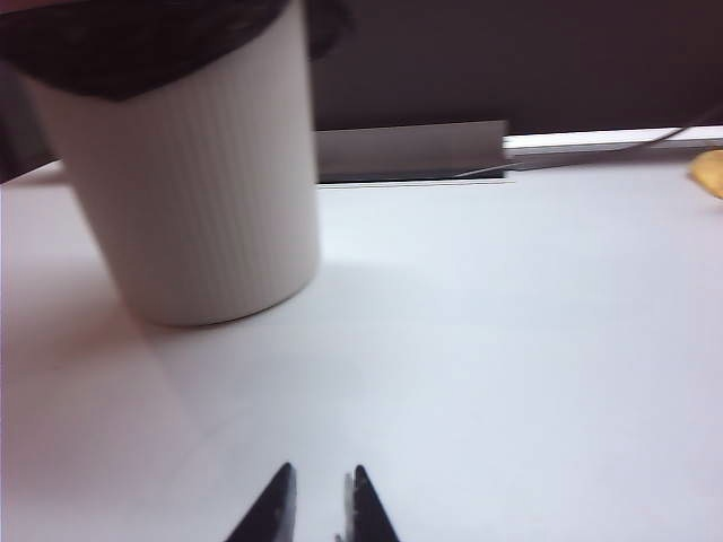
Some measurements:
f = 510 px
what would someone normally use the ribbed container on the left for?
it's normally used for holding trash.
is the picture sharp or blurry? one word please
blurry
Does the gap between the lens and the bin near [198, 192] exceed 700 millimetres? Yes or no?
No.
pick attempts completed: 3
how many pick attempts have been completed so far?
3 pick attempts have been completed so far.
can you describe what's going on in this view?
a ribbed, off-white bin with a black liner over its rim sits on a white surface at the left. the tips of a dark gripper poke in at the bottom, and part of a yellowish object shows at the right edge. behind it all is a dark background with a thin cable running along the back.
